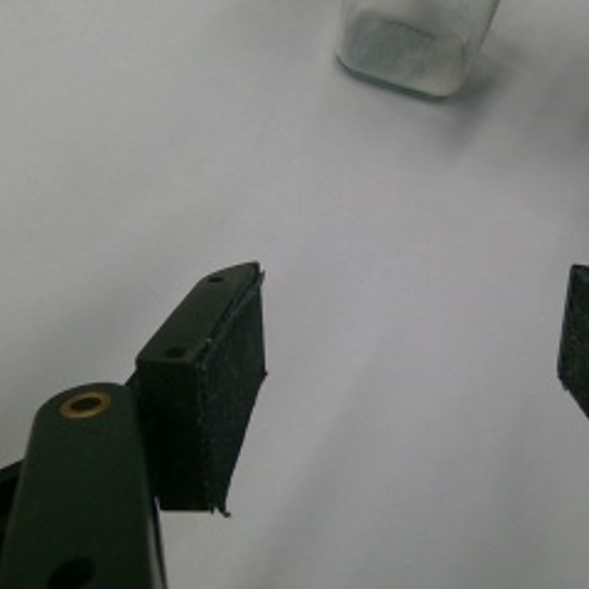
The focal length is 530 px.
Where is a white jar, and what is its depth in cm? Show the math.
Position in the image: (408, 42)
Endpoints: (339, 49), (477, 49)
Size in the image = 477 - 339 = 138 px
Physical size ~ 7.1 cm
Distance = focal length * physical size / size in the image = 530 * 7.1 / 138 = 27.3 cm
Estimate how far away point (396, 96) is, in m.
0.285
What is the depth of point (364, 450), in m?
0.191
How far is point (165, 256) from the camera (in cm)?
21.3
